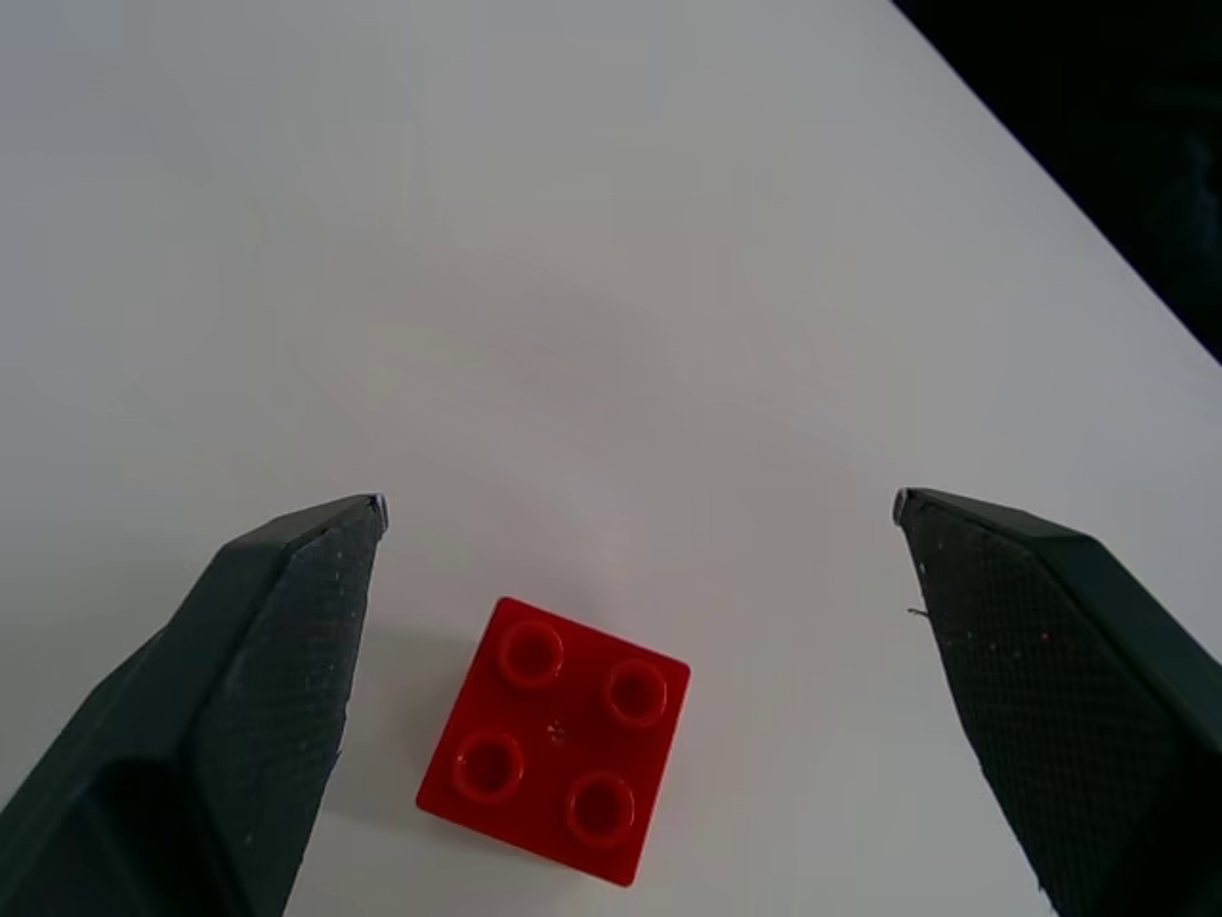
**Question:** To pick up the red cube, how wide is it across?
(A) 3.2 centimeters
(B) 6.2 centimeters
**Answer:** A

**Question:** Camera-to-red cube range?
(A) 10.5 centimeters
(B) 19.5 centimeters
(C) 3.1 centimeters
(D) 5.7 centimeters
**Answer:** A

